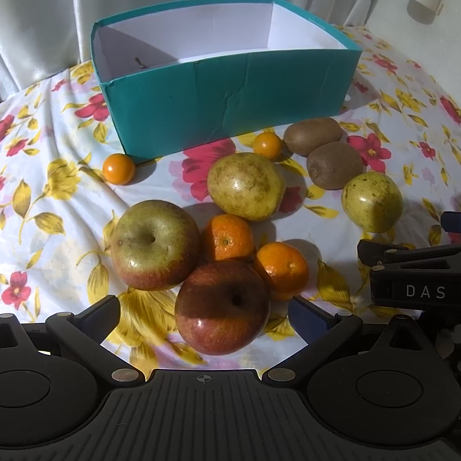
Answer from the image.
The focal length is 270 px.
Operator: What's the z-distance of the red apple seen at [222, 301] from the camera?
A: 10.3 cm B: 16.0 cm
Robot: B
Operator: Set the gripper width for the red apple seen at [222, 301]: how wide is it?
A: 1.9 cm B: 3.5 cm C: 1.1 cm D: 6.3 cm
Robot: D
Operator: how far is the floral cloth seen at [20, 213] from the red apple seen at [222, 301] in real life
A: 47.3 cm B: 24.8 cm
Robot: B
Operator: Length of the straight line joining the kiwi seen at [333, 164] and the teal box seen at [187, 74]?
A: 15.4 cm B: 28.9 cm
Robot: A
